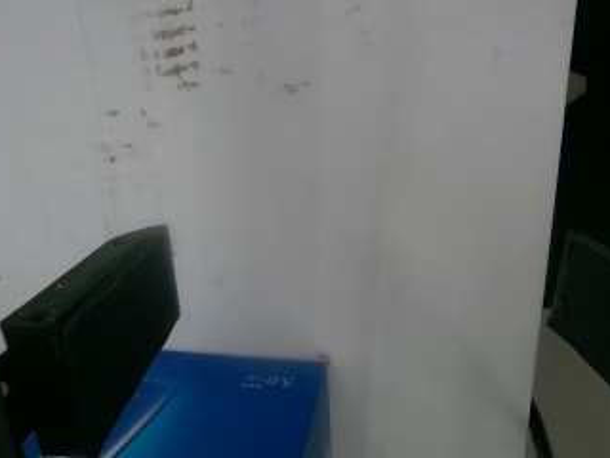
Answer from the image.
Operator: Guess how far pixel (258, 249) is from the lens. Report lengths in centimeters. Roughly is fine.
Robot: 29 cm.
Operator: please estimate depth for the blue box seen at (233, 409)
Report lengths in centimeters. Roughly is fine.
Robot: 25 cm.
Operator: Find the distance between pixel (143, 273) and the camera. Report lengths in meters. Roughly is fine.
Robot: 0.08 m.
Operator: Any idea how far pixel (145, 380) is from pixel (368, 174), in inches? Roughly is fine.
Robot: 8 in.
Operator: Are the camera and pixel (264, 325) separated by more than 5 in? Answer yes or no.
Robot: Yes.
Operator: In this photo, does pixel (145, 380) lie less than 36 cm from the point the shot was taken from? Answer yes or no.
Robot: Yes.
